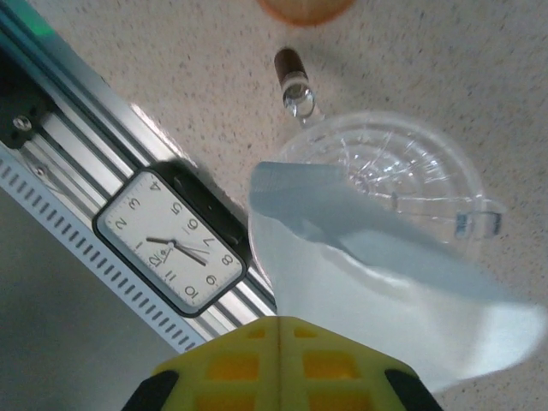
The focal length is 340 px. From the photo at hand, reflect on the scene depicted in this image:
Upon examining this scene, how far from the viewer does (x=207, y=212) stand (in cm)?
32.2

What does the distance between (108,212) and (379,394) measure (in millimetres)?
330

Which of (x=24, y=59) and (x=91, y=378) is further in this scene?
(x=91, y=378)

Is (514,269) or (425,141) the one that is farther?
(514,269)

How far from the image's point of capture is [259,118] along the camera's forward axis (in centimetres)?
32.6

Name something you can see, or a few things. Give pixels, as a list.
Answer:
- clear glass dripper [377,159]

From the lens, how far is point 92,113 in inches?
13.43

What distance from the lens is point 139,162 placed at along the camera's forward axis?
1.149 ft

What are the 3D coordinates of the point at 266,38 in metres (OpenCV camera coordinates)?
(-0.008, -0.156, 0.307)

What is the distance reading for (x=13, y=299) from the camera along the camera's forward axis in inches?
16.07

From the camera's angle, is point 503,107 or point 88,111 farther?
point 88,111

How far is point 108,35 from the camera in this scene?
31.8 cm

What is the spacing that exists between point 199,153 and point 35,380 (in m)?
0.383

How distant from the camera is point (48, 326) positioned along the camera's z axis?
41.4 cm

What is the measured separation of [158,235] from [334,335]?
29.0cm

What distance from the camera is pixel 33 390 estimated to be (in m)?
0.442

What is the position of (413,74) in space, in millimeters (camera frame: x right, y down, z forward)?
(126, -122, 303)

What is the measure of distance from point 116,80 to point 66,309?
0.279 metres
